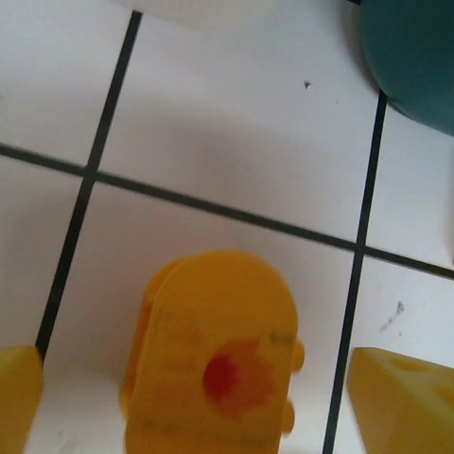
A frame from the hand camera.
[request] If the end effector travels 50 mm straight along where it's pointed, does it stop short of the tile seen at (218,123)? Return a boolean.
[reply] true
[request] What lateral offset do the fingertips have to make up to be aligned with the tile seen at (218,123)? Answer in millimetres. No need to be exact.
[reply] right 9
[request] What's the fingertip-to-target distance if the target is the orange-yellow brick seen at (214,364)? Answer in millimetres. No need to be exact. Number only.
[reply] 6
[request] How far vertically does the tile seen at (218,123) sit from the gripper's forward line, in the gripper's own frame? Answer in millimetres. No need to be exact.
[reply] up 47
